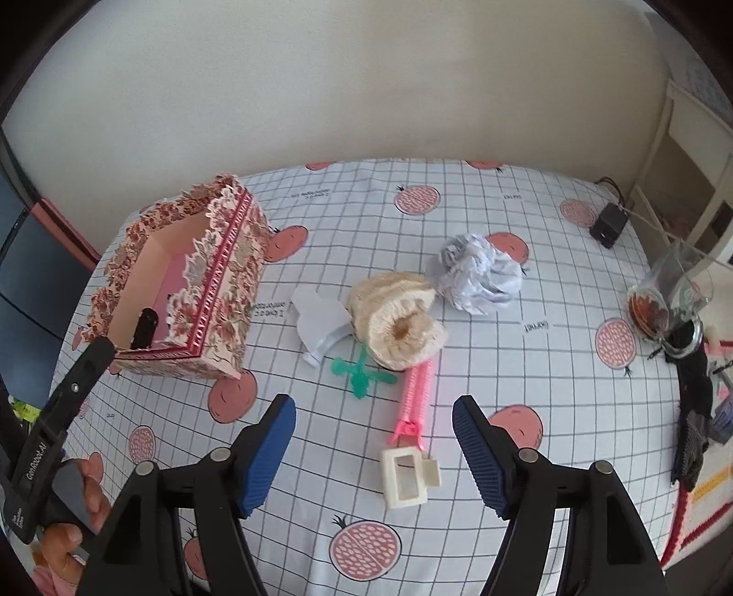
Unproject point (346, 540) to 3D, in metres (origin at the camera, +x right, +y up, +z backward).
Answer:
(-0.022, -0.200, -0.202)

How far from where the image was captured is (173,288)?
0.382 meters

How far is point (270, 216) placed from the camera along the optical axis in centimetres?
41.2

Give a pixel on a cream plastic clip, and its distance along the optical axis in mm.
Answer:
[406,477], 213 mm

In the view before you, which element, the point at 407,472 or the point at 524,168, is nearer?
the point at 407,472

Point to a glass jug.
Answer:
(666, 293)

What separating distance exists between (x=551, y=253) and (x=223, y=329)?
40.0 cm

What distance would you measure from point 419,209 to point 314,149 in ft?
0.978

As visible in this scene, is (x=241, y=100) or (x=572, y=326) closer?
(x=572, y=326)

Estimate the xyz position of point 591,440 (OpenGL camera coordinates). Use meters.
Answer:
(0.222, -0.118, -0.199)

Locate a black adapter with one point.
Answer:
(608, 225)

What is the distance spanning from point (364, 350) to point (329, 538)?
18.4cm

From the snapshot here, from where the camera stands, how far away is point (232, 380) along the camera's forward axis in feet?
0.961

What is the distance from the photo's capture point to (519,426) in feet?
0.738

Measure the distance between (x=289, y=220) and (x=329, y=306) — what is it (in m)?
0.195

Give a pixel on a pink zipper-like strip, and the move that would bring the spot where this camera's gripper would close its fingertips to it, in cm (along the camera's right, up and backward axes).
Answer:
(414,399), offset (3.7, -2.9, -10.5)

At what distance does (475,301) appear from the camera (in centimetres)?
25.0

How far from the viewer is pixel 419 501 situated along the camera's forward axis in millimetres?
192

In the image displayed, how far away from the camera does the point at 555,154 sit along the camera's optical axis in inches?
14.95

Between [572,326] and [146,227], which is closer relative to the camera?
[572,326]

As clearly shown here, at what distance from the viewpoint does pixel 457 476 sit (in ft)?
0.709
